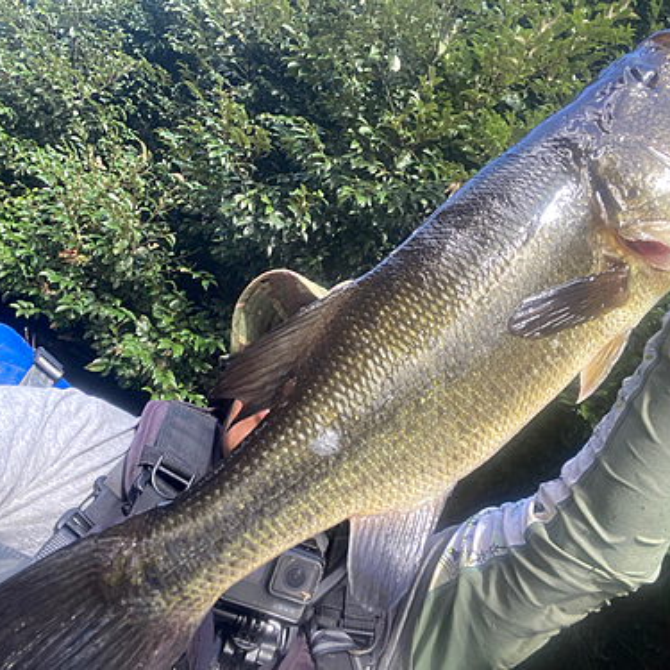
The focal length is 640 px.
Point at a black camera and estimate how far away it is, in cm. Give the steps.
Location: (279, 586)
Endpoints: (218, 608), (322, 565)
Span in pixels = √((322 - 218)² + (608 - 565)²) = 113 px
Real span ≈ 6.8 cm
Distance = focal length · real span / span in pixels = 640 · 6.8 / 113 = 38.5 cm
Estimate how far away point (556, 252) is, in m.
0.326
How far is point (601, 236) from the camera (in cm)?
33.3
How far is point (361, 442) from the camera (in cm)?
31.8
